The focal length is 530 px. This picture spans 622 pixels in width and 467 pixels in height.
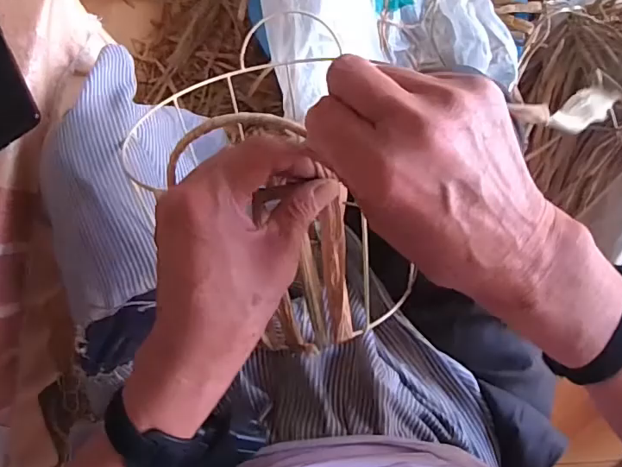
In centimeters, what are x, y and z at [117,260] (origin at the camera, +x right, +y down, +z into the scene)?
(-15.7, 2.4, 41.3)

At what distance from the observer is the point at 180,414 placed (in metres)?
0.281

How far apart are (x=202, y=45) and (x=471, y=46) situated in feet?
1.487

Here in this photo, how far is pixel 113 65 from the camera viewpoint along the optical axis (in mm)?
481

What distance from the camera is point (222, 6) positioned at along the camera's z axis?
86.6 cm

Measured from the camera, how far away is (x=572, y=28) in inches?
31.36

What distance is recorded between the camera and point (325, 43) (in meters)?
0.641

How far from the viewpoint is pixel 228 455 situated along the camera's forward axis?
0.313m

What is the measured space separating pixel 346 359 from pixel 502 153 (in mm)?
247

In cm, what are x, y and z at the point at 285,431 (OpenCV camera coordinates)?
(-1.5, 14.7, 37.5)

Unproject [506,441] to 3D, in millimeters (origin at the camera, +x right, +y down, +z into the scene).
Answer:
(171, 182, 411)

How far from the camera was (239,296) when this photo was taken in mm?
274

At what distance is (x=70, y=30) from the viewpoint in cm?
50.1

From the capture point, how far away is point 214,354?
0.913 feet
